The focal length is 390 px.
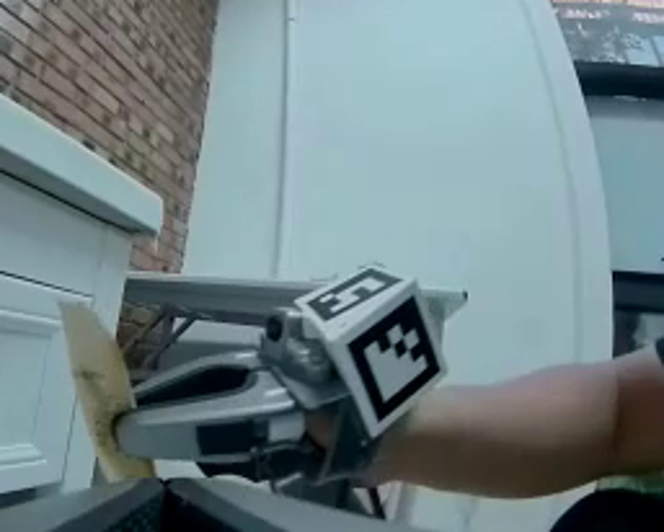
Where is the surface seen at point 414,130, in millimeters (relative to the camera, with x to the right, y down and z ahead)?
(270, -410, 1266)

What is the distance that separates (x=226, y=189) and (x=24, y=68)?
2.511 feet

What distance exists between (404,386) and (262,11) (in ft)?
5.569

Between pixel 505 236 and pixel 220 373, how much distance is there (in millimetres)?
1069

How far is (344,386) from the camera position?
22.3cm

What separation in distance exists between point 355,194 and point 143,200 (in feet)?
2.899

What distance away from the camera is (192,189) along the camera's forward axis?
4.327ft

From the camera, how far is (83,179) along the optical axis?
317 millimetres

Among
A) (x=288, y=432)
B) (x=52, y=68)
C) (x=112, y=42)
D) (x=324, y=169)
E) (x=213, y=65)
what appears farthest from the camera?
(x=213, y=65)

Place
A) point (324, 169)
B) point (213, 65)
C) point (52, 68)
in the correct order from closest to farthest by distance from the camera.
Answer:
point (52, 68)
point (324, 169)
point (213, 65)

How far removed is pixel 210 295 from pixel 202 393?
52.1 centimetres

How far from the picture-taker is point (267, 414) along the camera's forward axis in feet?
0.673

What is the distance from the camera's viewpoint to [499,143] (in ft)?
4.007

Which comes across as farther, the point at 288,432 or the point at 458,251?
the point at 458,251

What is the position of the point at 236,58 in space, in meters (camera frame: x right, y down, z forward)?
(-0.319, -0.829, 1.438)

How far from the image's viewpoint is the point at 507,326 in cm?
110.1

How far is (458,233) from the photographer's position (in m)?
1.175

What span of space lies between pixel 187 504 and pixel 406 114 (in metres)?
1.339

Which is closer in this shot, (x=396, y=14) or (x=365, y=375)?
(x=365, y=375)

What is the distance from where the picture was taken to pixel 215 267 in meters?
1.237

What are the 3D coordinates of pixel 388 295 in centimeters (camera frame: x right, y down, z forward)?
(3.1, 1.6, 22.7)

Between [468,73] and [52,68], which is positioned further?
[468,73]

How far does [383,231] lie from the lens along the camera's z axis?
1202 millimetres
